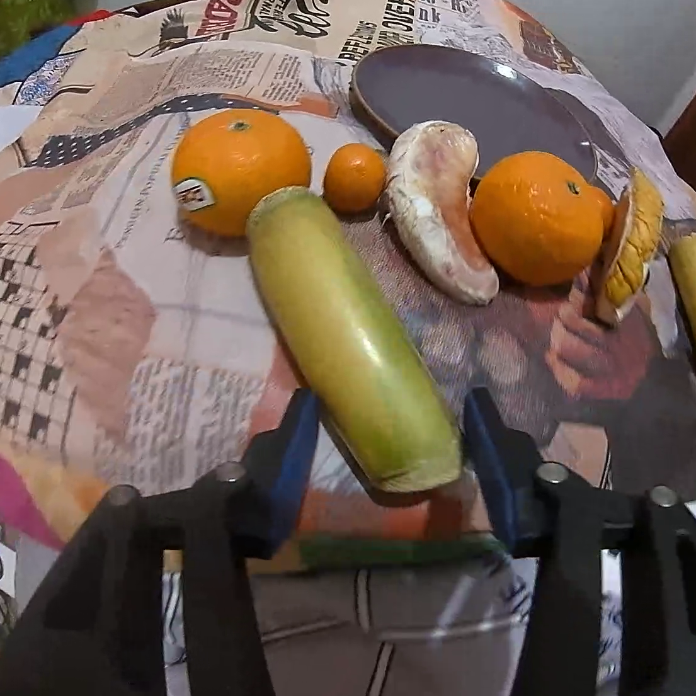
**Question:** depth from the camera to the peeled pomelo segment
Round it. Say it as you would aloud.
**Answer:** Seventeen centimetres

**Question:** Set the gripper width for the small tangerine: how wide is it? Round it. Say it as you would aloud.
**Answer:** Three centimetres

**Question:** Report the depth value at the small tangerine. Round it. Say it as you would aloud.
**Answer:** Seventeen centimetres

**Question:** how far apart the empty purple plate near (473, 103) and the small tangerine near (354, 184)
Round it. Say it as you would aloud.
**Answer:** Seventeen centimetres

